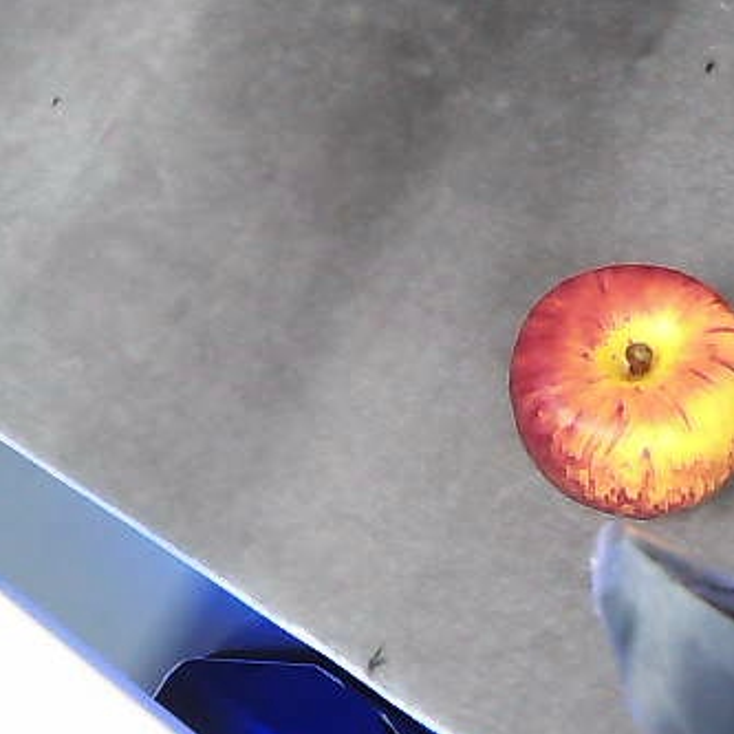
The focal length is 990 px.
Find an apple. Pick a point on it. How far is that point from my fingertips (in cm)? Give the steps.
Where the fingertips would meet: pixel (261, 552), depth ≈ 13.4 cm
Apple: pixel (633, 369), depth ≈ 28.1 cm
Ahead = object depth - fingertip depth = 28.1 - 13.4 = 14.7 cm
Right of the fingertips ≈ 10.5 cm
Down from the fingertips ≈ -2.3 cm
Distance = sqrt(ahead^2 + right^2 + down^2) = sqrt(14.7^2 + 10.5^2 + (-2.3)^2) = 18.2 cm
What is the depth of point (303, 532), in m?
0.364
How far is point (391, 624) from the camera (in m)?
0.339
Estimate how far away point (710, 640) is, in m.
0.104
